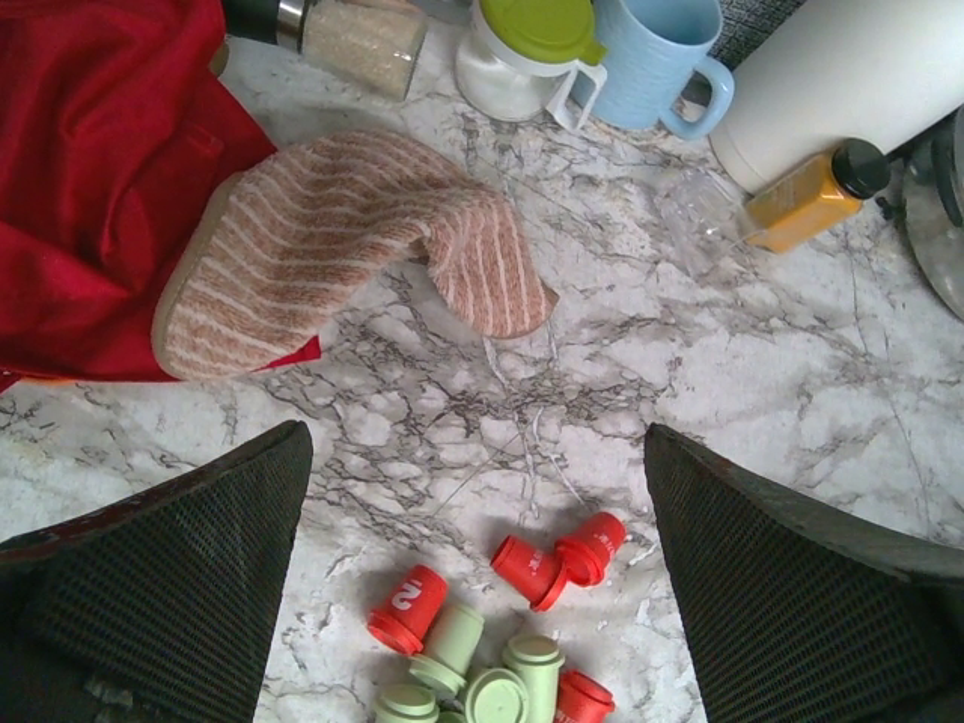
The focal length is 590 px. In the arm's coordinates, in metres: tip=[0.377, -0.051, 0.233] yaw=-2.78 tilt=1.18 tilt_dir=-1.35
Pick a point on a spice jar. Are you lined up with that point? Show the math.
Spice jar: at (829, 189)
Spot straight below the gripper: (350, 492)
Error right in the picture: about 0.328 m
Error up in the picture: about 0.223 m
Picture right, in the arm's axes = (cos(yaw), sin(yaw)) = (cos(-2.78), sin(-2.78)) = (-0.935, -0.354)
Picture up, in the arm's axes = (-sin(yaw), cos(yaw)) = (0.354, -0.935)
Move = error right * picture right + error up * picture up = 0.328 * (-0.935, -0.354) + 0.223 * (0.354, -0.935) = (-0.228, -0.325) m
Goal = tip + move = (0.377, -0.051) + (-0.228, -0.325) = (0.149, -0.376) m
Length of the move = sqrt((-0.228)^2 + (-0.325)^2) = 0.397 m
Lined up (within 0.02 m)? 0.397 >= 0.02, so no
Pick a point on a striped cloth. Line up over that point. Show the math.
Striped cloth: at (303, 226)
Spot straight below the gripper: (350, 492)
Error right in the picture: about -0.042 m
Error up in the picture: about 0.144 m
Picture right, in the arm's axes = (cos(yaw), sin(yaw)) = (cos(-2.78), sin(-2.78)) = (-0.935, -0.354)
Picture up, in the arm's axes = (-sin(yaw), cos(yaw)) = (0.354, -0.935)
Move = error right * picture right + error up * picture up = -0.042 * (-0.935, -0.354) + 0.144 * (0.354, -0.935) = (0.090, -0.120) m
Goal = tip + move = (0.377, -0.051) + (0.090, -0.120) = (0.467, -0.171) m
Length of the move = sqrt(0.090^2 + (-0.120)^2) = 0.150 m
Lined up before moving (within 0.02 m)? 0.150 >= 0.02, so no
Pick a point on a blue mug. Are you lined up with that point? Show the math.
Blue mug: at (657, 41)
Spot straight below the gripper: (350, 492)
Error right in the picture: about 0.182 m
Error up in the picture: about 0.308 m
Picture right, in the arm's axes = (cos(yaw), sin(yaw)) = (cos(-2.78), sin(-2.78)) = (-0.935, -0.354)
Picture up, in the arm's axes = (-sin(yaw), cos(yaw)) = (0.354, -0.935)
Move = error right * picture right + error up * picture up = 0.182 * (-0.935, -0.354) + 0.308 * (0.354, -0.935) = (-0.061, -0.352) m
Goal = tip + move = (0.377, -0.051) + (-0.061, -0.352) = (0.316, -0.403) m
Length of the move = sqrt((-0.061)^2 + (-0.352)^2) = 0.357 m
Lined up (within 0.02 m)? 0.357 >= 0.02, so no
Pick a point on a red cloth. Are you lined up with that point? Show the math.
Red cloth: at (122, 131)
Spot straight below the gripper: (350, 492)
Error right in the picture: about -0.138 m
Error up in the picture: about 0.181 m
Picture right, in the arm's axes = (cos(yaw), sin(yaw)) = (cos(-2.78), sin(-2.78)) = (-0.935, -0.354)
Picture up, in the arm's axes = (-sin(yaw), cos(yaw)) = (0.354, -0.935)
Move = error right * picture right + error up * picture up = -0.138 * (-0.935, -0.354) + 0.181 * (0.354, -0.935) = (0.193, -0.120) m
Goal = tip + move = (0.377, -0.051) + (0.193, -0.120) = (0.570, -0.171) m
Length of the move = sqrt(0.193^2 + (-0.120)^2) = 0.227 m
Lined up (within 0.02 m)? 0.227 >= 0.02, so no
